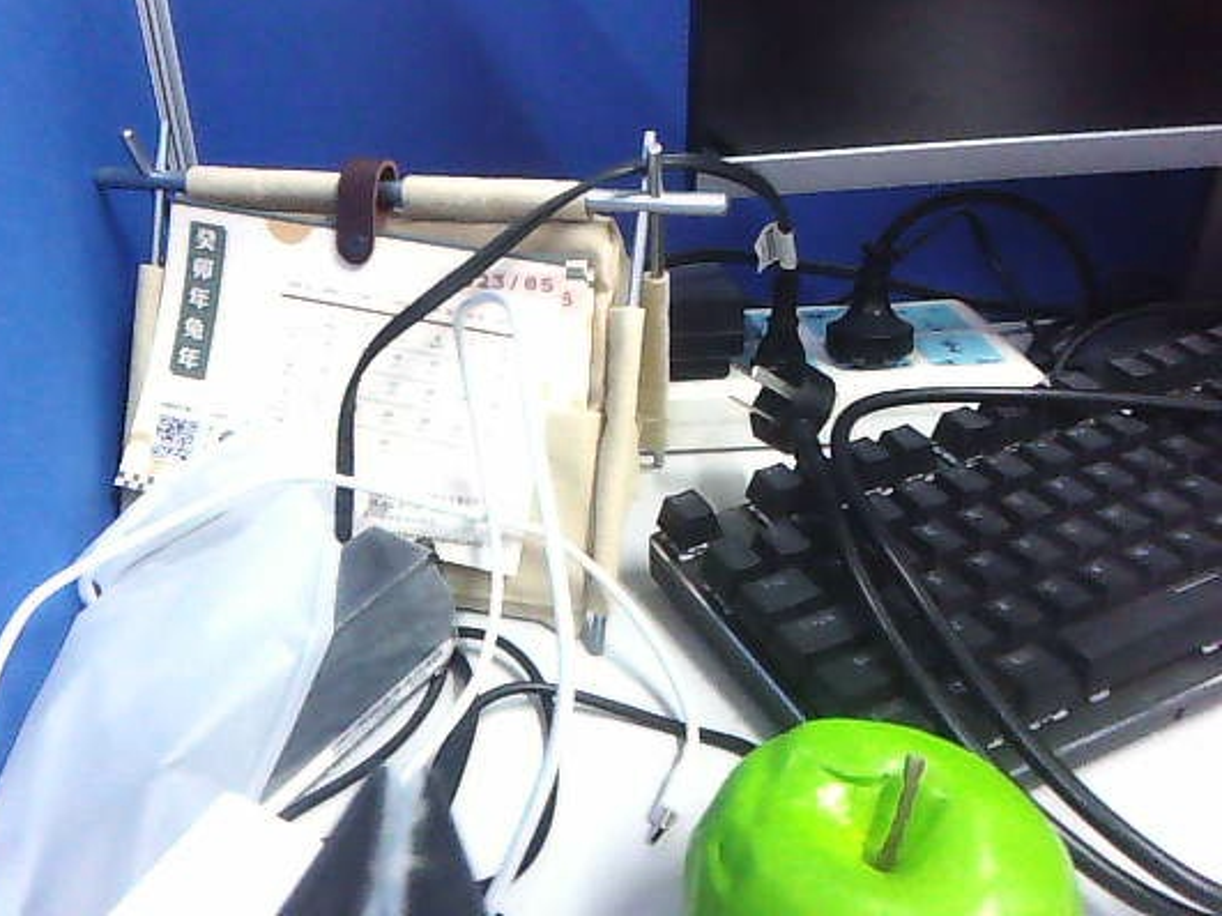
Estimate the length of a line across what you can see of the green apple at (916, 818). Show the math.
Actual size ≈ 6.8 cm
Endpoints: (703, 818), (1043, 818)
Size in the image = 1043 − 703 = 340 px
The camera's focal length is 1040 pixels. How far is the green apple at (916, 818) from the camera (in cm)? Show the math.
Distance = focal length × actual size / size in the image = 1040 × 6.8 / 340 = 20.8 cm
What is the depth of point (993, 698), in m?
0.282
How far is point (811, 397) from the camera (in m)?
0.400
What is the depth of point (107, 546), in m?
0.345
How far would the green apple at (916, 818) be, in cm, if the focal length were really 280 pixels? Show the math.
Distance = focal length × actual size / size in the image = 280 × 6.8 / 340 = 5.6 cm
